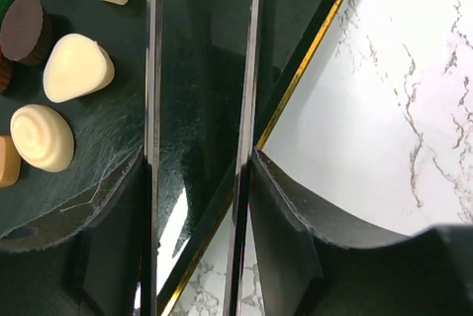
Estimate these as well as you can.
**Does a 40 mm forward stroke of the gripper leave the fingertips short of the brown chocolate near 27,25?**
yes

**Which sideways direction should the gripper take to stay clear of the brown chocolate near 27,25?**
right

